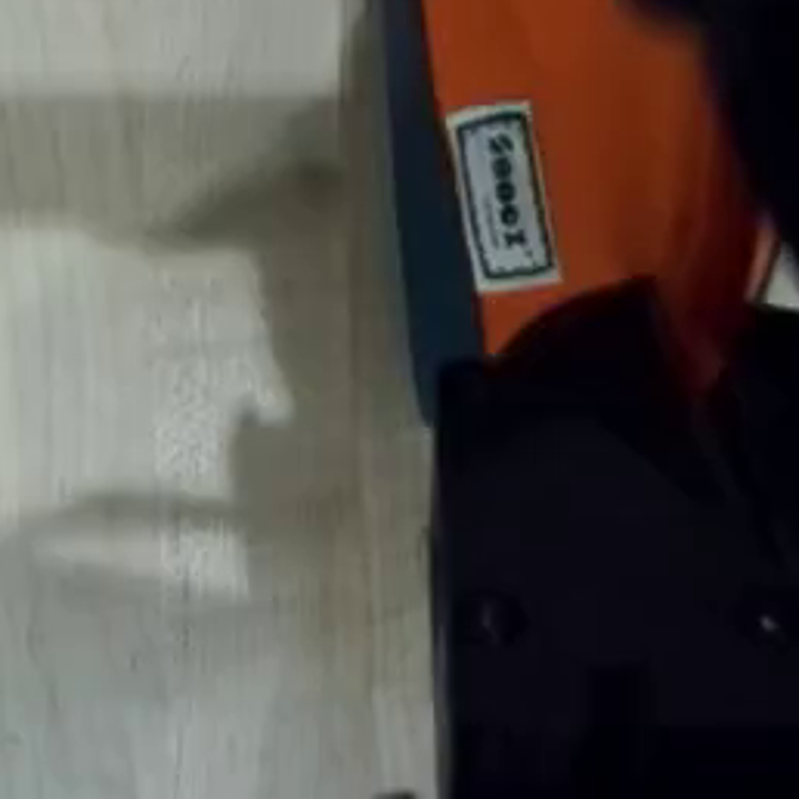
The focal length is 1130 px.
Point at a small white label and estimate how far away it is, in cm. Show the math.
Pixel: (500, 187)
Endpoints: (486, 107), (519, 290)
Size in the image = √((519 − 486)² + (290 − 107)²) = 186 px
Real size ≈ 3.4 cm
Distance from the camera = focal length × real size ÷ size in the image = 1130 × 3.4 ÷ 186 = 20.7 cm
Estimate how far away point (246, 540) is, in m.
0.259
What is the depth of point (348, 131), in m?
0.265
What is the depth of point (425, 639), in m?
0.264
